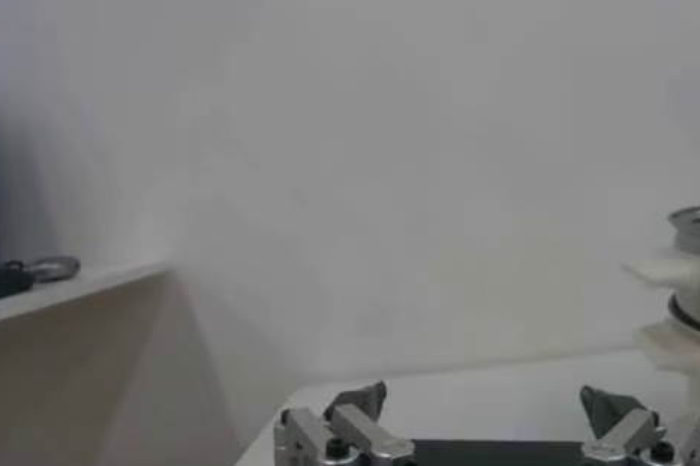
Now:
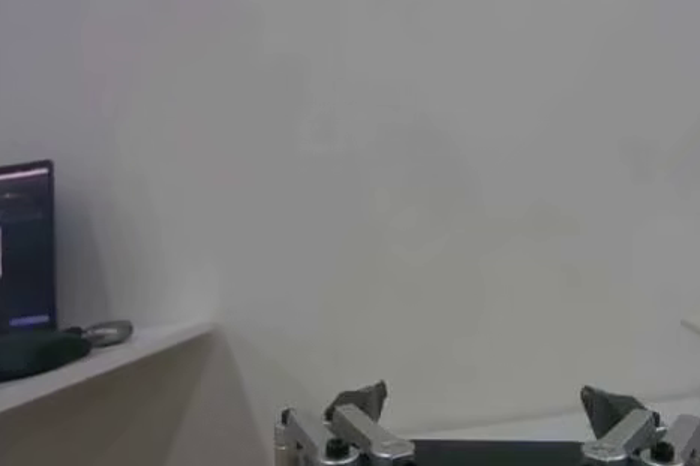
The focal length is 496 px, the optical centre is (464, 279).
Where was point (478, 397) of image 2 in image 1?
[435, 344]
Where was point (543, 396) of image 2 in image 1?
[498, 344]
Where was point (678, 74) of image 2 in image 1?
[646, 24]
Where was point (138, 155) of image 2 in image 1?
[82, 83]
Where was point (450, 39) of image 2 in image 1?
out of view
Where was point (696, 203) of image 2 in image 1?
[656, 157]
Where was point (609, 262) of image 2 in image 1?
[568, 214]
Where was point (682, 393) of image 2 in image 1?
[626, 344]
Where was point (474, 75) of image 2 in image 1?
[439, 14]
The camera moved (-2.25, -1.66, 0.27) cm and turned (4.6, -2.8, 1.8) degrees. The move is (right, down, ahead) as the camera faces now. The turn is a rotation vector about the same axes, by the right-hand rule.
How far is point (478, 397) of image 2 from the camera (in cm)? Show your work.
Same point in image 1: (435, 344)
Lens distortion: small
With the camera's turn undone = (435, 344) rotated by (-4.6, 2.8, -1.8) degrees = (462, 385)
Disparity in x = 462 - 478 = -16 px
Pixels from centre = 462 - 464 = -2 px
Depth = (focal length × move right - pixels from centre × move ahead) / disparity = (496 × (-2.25) - (-2) × 0.27) / (-16) = (-1116 - (-0.54)) / (-16) = -1115.46 / (-16) = 69.7 cm
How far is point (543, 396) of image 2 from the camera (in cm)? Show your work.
Same point in image 1: (498, 344)
Lens distortion: small
With the camera's turn undone = (498, 344) rotated by (-4.6, 2.8, -1.8) degrees = (526, 384)
Disparity in x = 526 - 543 = -17 px
Pixels from centre = 526 - 464 = 62 px
Depth = (focal length × move right - pixels from centre × move ahead) / disparity = (496 × (-2.25) - 62 × 0.27) / (-17) = (-1116 - 16.74) / (-17) = -1132.74 / (-17) = 66.6 cm
